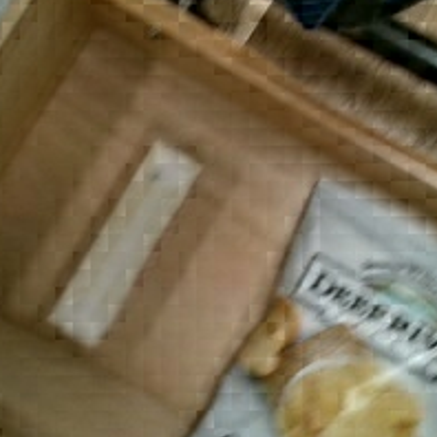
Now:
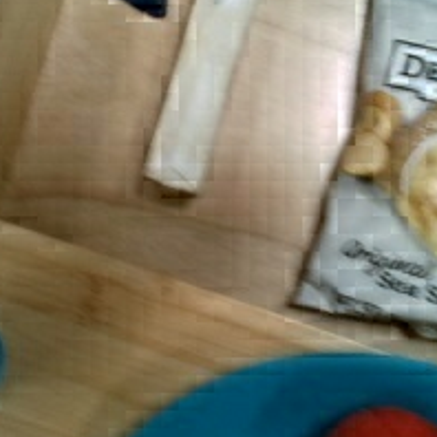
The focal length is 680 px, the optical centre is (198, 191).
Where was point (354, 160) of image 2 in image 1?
[247, 357]
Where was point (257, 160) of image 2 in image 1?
[167, 325]
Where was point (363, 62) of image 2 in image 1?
[284, 263]
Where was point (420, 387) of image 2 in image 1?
out of view
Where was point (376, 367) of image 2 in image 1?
out of view
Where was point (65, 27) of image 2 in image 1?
[25, 155]
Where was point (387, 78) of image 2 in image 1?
[297, 288]
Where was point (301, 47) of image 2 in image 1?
[235, 229]
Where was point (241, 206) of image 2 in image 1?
[141, 366]
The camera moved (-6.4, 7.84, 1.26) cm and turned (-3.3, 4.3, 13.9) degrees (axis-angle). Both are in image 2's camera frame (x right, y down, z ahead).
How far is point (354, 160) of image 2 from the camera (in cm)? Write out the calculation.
In image 1: (247, 357)
Lens distortion: small
With the camera's turn undone = (247, 357) rotated by (3.3, -4.3, -13.9) degrees = (229, 306)
Disparity in y = 306 - 160 = 146 px
Pixels from centre = 306 - 191 = 115 px
Depth = (focal length × move down - pixels from centre × move ahead) / disparity = (680 × 7.84 - 115 × 1.26) / 146 = (5331.2 - 144.9) / 146 = 5186.3 / 146 = 35.5 cm
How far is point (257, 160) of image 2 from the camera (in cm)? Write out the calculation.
In image 1: (167, 325)
Lens distortion: small
With the camera's turn undone = (167, 325) rotated by (3.3, -4.3, -13.9) degrees = (145, 295)
Disparity in y = 295 - 160 = 135 px
Pixels from centre = 295 - 191 = 104 px
Depth = (focal length × move down - pixels from centre × move ahead) / disparity = (680 × 7.84 - 104 × 1.26) / 135 = (5331.2 - 131.04) / 135 = 5200.16 / 135 = 38.5 cm
